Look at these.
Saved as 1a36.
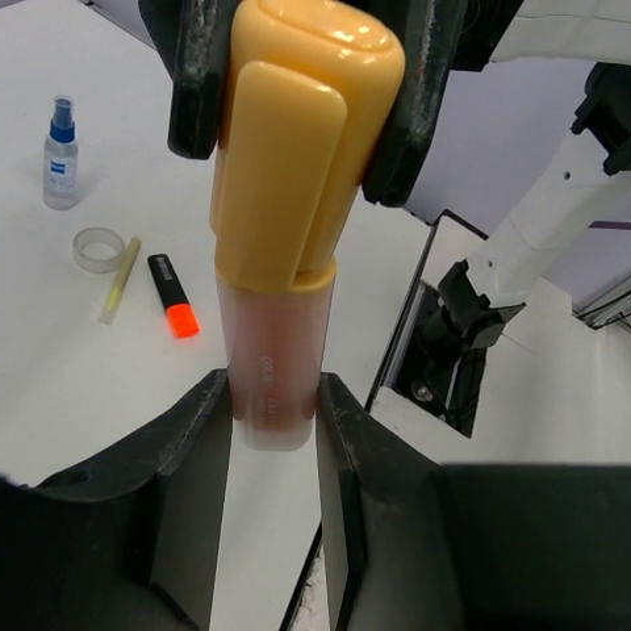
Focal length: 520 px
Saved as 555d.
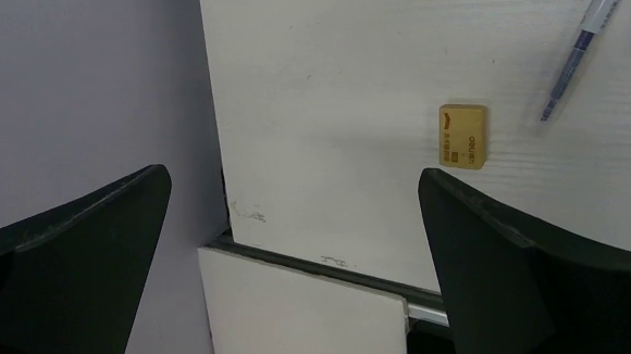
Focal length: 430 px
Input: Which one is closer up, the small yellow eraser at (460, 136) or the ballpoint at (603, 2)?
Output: The closer one is the ballpoint.
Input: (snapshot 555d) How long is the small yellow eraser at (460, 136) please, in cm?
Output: Roughly 3.4 cm at its longest.
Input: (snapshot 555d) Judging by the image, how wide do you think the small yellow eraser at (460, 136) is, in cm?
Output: It measures about 2.3 cm.
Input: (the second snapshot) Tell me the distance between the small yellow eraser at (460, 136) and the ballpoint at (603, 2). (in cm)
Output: Close to 8.5 cm.
